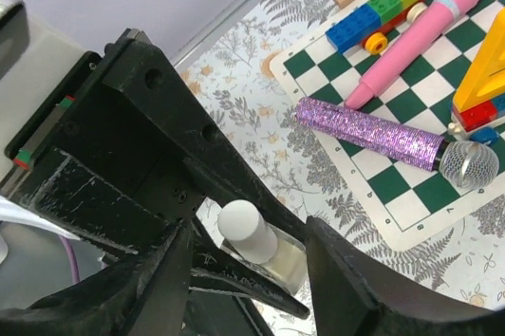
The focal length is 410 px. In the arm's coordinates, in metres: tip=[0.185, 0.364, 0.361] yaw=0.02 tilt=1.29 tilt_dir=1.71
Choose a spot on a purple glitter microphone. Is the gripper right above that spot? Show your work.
Purple glitter microphone: pixel (462, 158)
Going straight down, the gripper lands at: (247, 225)
Offset right in the image ≈ 0.108 m
Offset up in the image ≈ 0.134 m
Image right, in the arm's axes = (cos(yaw), sin(yaw)) = (cos(0.02), sin(0.02)) = (1.000, 0.020)
Image up, in the arm's axes = (-sin(yaw), cos(yaw)) = (-0.020, 1.000)
Move = offset right × image right + offset up × image up = 0.108 × (1.000, 0.020) + 0.134 × (-0.020, 1.000) = (0.105, 0.136) m
Target = tip + move = (0.185, 0.364) + (0.105, 0.136) = (0.290, 0.500) m
Distance to move = √(0.105² + 0.136²) = 0.172 m
Lined up (within 0.02 m)? 0.172 ≥ 0.02, so no
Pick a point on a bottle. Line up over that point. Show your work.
Bottle: pixel (261, 242)
Going straight down, the gripper lands at: (247, 225)
Offset right in the image ≈ 0.004 m
Offset up in the image ≈ -0.005 m
Image right, in the arm's axes = (cos(yaw), sin(yaw)) = (cos(0.02), sin(0.02)) = (1.000, 0.020)
Image up, in the arm's axes = (-sin(yaw), cos(yaw)) = (-0.020, 1.000)
Move = offset right × image right + offset up × image up = 0.004 × (1.000, 0.020) + (-0.005) × (-0.020, 1.000) = (0.004, -0.005) m
Target = tip + move = (0.185, 0.364) + (0.004, -0.005) = (0.189, 0.359) m
Distance to move = √(0.004² + (-0.005)²) = 0.006 m
Lined up before the move (within 0.02 m)? 0.006 < 0.02, so yes
